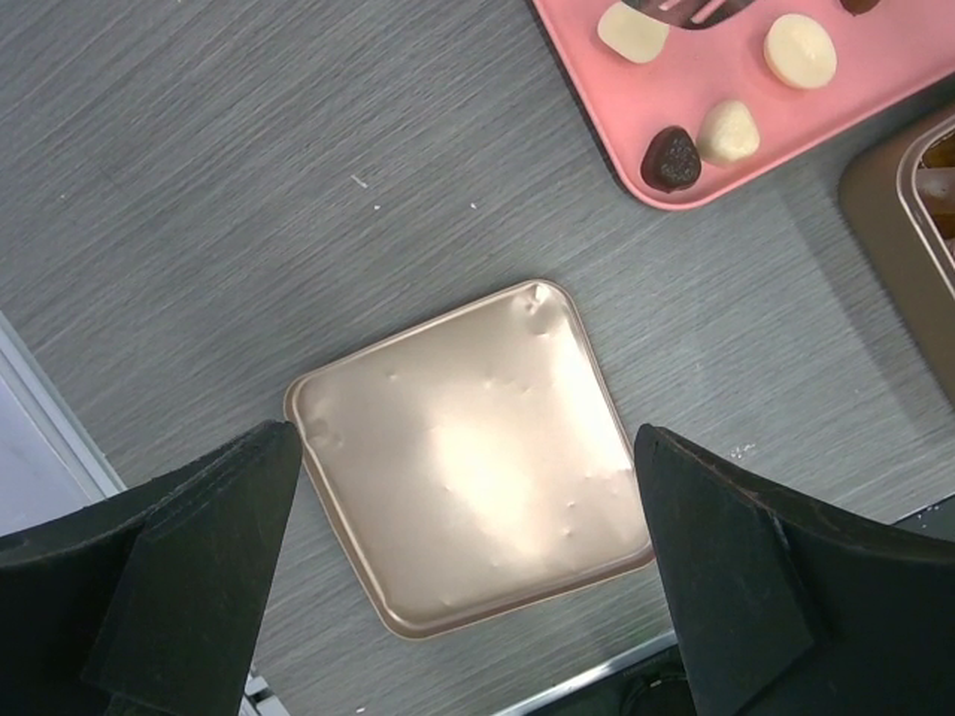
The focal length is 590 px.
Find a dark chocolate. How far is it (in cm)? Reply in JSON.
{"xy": [672, 167], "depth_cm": 30.2}
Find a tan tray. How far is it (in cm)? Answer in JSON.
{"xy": [469, 461], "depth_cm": 35.8}
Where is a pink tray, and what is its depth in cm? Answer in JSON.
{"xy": [897, 48], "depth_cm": 29.5}
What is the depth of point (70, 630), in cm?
6.5
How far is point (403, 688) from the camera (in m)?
0.392
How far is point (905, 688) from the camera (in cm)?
6.1
